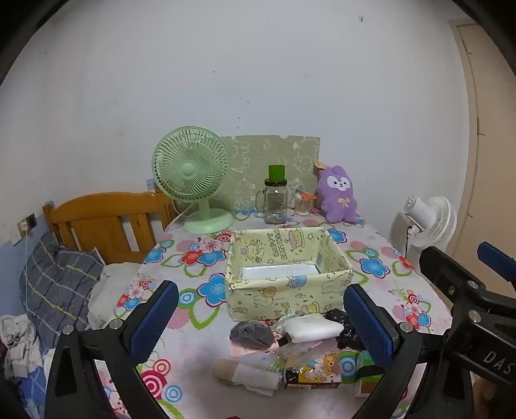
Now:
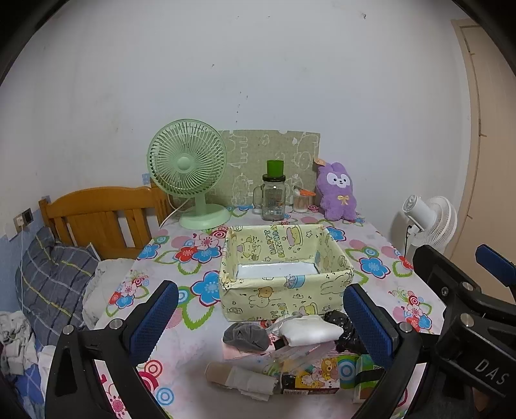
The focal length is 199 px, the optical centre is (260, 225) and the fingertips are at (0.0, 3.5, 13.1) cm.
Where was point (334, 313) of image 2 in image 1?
[335, 311]
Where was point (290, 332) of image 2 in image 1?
[293, 330]
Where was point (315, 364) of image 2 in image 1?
[318, 359]
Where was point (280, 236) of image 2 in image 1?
[282, 239]
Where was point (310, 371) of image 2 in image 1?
[312, 366]
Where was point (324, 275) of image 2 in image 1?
[325, 275]
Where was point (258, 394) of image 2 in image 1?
[263, 389]
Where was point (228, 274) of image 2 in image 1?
[233, 275]
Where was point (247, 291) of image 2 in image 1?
[252, 291]
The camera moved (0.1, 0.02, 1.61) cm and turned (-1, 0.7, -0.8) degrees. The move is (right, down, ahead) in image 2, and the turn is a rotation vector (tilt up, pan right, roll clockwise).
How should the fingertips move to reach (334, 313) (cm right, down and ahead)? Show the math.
Same point in image 1: (335, 311)
Lens distortion: too large to triangulate
Depth ≈ 25.5 cm
Right of the camera ≈ 10.8 cm
Down from the camera ≈ 12.8 cm
Offset = (right, down, depth) − fingertips = (10.8, 12.8, 25.5) − (0.0, 3.5, 13.1) = (10.8, 9.3, 12.4) cm
If I closed now, would that point be between the fingertips? no
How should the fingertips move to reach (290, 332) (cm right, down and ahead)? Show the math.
Same point in image 1: (293, 330)
Lens distortion: too large to triangulate
Depth ≈ 21.3 cm
Right of the camera ≈ 3.7 cm
Down from the camera ≈ 13.0 cm
Offset = (right, down, depth) − fingertips = (3.7, 13.0, 21.3) − (0.0, 3.5, 13.1) = (3.7, 9.5, 8.2) cm
If I closed now, would that point be between the fingertips? no
